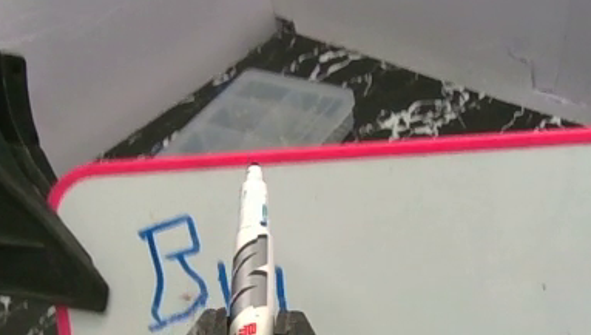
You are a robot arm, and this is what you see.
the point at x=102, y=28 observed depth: 29.3 inches
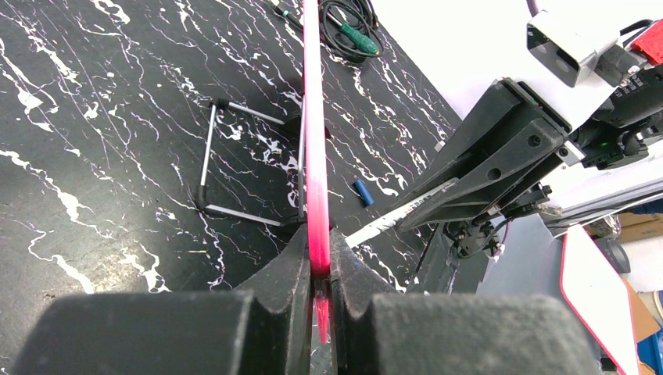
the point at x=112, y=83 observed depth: 14.3 inches
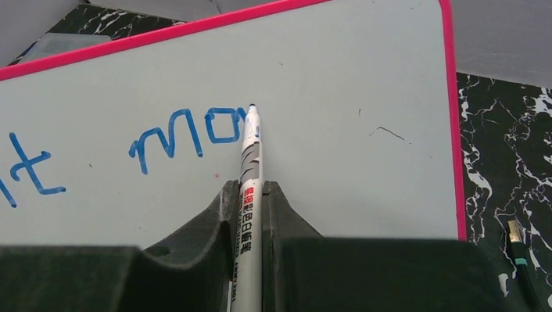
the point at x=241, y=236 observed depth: 4.6 inches
